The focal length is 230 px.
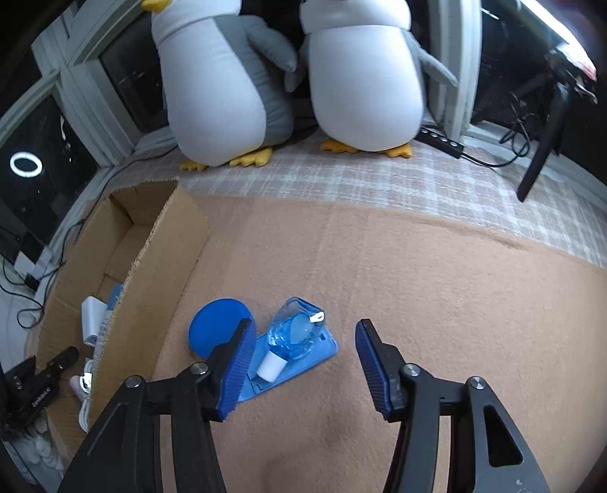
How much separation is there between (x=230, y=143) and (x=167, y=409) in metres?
0.26

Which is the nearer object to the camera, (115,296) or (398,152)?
(115,296)

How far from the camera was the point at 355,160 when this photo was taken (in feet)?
0.77

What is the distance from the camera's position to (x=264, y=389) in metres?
0.13

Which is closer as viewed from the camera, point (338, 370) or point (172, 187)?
point (338, 370)

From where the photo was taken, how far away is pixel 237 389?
81mm

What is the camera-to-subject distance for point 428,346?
5.15 inches

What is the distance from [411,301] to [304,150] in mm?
211

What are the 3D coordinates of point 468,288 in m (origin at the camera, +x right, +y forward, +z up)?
(0.122, 0.143, -0.019)

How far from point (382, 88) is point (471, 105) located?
5.97 inches

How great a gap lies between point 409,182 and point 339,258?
111 mm

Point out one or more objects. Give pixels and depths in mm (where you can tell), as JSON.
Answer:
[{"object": "black stand", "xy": [542, 151]}, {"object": "box", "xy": [152, 266], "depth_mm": 142}, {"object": "blue round disc", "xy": [212, 326], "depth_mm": 150}, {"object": "white cap", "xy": [272, 366], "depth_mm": 127}]

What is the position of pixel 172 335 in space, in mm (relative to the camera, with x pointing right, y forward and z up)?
(-113, 168, -62)

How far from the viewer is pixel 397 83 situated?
0.501 ft

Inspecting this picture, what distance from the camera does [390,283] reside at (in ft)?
0.52

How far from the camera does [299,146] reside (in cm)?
26.8

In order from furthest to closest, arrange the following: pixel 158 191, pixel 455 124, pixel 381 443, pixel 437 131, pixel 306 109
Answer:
1. pixel 306 109
2. pixel 437 131
3. pixel 455 124
4. pixel 158 191
5. pixel 381 443

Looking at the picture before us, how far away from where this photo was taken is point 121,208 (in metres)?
0.23
